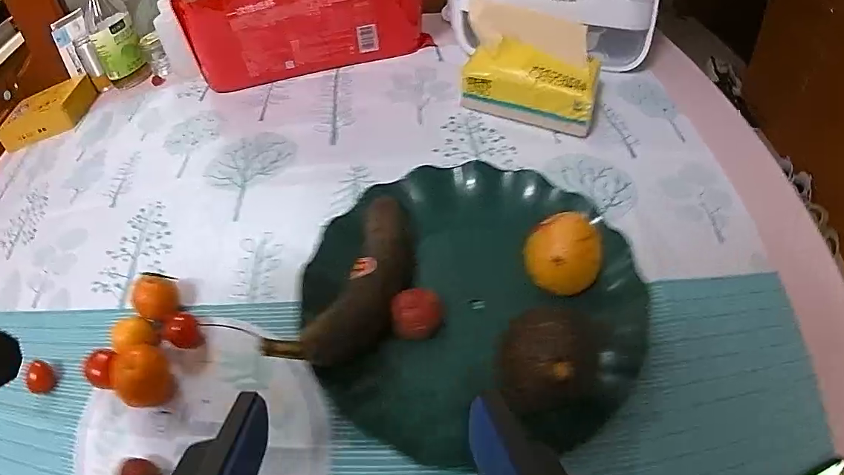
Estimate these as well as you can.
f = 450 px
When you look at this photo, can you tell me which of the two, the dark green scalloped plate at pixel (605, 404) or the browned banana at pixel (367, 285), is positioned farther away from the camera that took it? browned banana
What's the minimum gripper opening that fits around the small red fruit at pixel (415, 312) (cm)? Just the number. 3.3
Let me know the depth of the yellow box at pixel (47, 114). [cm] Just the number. 54.1
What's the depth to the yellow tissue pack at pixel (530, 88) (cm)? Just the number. 38.1
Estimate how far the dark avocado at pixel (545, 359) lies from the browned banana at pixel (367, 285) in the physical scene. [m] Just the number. 0.121
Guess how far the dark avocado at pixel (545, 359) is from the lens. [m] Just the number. 0.212
